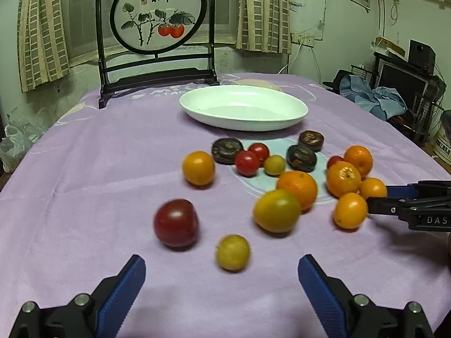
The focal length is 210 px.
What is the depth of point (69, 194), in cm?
21.3
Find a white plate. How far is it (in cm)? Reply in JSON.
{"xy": [237, 107], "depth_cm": 41.6}
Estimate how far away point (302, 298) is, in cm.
13.3
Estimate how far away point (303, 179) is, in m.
0.192
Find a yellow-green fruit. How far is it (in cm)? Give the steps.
Pixel: (233, 249)
Edges: (230, 270), (235, 234)
Size in the image = √((235 - 230)² + (270 - 234)²) = 36 px
Physical size ≈ 2.7 cm
Depth = focal length × physical size / size in the image = 210 × 2.7 / 36 = 15.8 cm
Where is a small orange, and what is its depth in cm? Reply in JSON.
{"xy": [342, 176], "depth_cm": 20.5}
